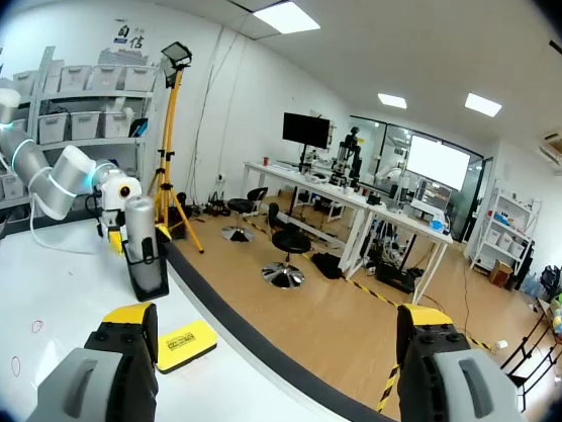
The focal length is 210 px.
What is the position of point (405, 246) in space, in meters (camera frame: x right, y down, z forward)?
(1.832, 0.509, 2.714)

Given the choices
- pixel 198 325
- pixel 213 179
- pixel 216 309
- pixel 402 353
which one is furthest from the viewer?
pixel 213 179

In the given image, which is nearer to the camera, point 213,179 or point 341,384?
point 341,384

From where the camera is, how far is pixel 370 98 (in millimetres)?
4150

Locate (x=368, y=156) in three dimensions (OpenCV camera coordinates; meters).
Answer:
(2.379, -1.490, 5.333)

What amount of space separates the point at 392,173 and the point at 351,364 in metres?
2.465

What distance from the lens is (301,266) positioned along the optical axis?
6.587 feet

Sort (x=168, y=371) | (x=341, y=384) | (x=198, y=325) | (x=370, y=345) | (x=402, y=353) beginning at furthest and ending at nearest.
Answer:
(x=370, y=345) > (x=341, y=384) > (x=198, y=325) > (x=168, y=371) > (x=402, y=353)

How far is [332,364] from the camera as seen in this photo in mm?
994

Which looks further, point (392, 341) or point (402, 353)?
point (392, 341)

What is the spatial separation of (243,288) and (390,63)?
349.3cm

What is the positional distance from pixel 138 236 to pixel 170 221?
185.6 centimetres

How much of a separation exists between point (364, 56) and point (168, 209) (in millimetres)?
3337

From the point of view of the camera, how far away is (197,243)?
1852 mm

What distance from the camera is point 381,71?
2672 mm

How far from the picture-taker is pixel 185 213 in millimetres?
2288

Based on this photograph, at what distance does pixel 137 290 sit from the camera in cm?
31.0

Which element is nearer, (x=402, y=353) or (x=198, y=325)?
(x=402, y=353)

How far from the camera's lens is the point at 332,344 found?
3.774 feet

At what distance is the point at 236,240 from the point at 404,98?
4136 millimetres

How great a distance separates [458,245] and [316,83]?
4965 mm

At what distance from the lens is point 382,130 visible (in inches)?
194.20

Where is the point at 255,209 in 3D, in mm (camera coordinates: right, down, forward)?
(-282, -11, 2324)
